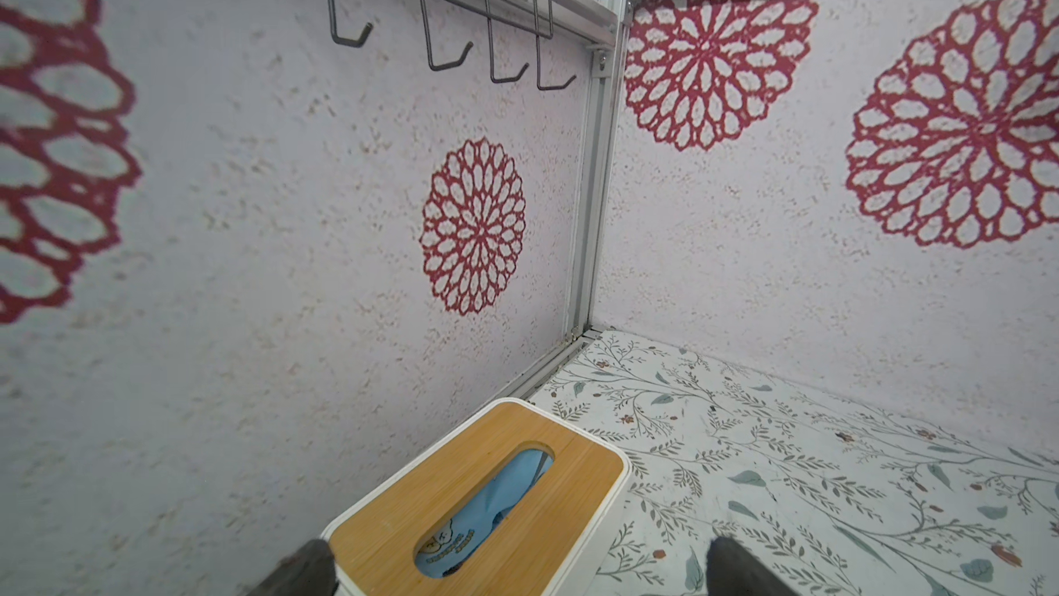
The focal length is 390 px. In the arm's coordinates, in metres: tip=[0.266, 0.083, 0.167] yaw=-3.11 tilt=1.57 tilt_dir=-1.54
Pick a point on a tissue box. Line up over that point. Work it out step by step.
Tissue box: pixel (543, 475)
Going straight down, the gripper lands: below the picture
Offset right in the picture ≈ 0.017 m
Offset up in the picture ≈ 0.140 m
Picture right, in the arm's axes = (cos(yaw), sin(yaw)) = (cos(-3.11), sin(-3.11)) = (-1.000, -0.032)
Picture up, in the arm's axes = (-sin(yaw), cos(yaw)) = (0.032, -1.000)
Move = offset right × picture right + offset up × picture up = 0.017 × (-1.000, -0.032) + 0.140 × (0.032, -1.000) = (-0.013, -0.141) m
Target = tip + move = (0.266, 0.083) + (-0.013, -0.141) = (0.253, -0.058) m
Distance to move = √((-0.013)² + (-0.141)²) = 0.142 m
Lined up before the move (within 0.02 m)? 0.142 ≥ 0.02, so no
